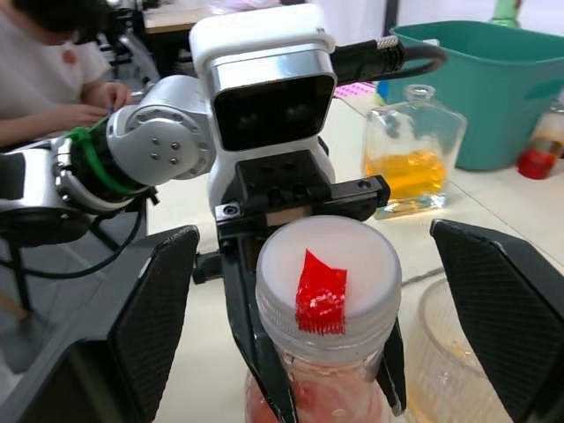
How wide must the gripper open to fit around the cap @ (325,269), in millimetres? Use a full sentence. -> The physical width of the cap @ (325,269) comes out to 38 millimetres.
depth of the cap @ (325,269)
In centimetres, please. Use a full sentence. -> The depth of the cap @ (325,269) is 8.9 centimetres.
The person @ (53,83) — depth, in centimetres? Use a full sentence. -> Relative to the camera, the person @ (53,83) sits at a depth of 91.2 centimetres.
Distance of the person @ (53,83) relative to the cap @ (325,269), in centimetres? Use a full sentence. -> The cap @ (325,269) and the person @ (53,83) are 108.8 centimetres apart.
